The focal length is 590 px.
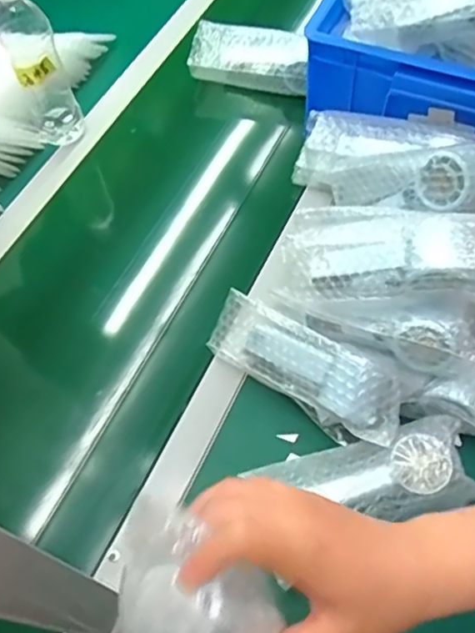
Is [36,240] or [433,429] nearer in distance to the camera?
[433,429]

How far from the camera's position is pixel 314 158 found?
2.315ft

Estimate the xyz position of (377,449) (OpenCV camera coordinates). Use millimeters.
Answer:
(124, 117, 525)

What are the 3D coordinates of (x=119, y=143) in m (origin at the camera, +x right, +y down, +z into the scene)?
(-0.269, -0.396, 1.350)

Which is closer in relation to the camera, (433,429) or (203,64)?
(433,429)

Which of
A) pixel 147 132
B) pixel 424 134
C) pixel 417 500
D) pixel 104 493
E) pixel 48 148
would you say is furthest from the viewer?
pixel 147 132

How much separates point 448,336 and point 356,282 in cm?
9.5

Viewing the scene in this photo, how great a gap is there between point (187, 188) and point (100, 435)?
0.94 metres

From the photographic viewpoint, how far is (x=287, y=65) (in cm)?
82.4

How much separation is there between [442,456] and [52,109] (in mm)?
660

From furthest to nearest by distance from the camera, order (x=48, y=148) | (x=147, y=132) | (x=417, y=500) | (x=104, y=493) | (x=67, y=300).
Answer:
1. (x=147, y=132)
2. (x=67, y=300)
3. (x=48, y=148)
4. (x=104, y=493)
5. (x=417, y=500)

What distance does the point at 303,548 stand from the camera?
27.0 cm

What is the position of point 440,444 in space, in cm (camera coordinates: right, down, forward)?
(17.8, 11.3, 52.0)

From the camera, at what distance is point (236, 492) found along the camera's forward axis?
307mm

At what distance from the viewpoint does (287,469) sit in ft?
1.73

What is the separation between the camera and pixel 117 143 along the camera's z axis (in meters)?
1.35

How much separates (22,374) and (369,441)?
0.57 meters

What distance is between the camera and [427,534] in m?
0.31

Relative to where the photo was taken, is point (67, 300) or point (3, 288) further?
point (67, 300)

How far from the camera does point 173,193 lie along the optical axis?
4.702 ft

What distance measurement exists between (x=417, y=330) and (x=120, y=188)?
102.5cm

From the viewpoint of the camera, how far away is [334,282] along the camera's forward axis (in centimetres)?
55.9

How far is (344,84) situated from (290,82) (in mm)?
164
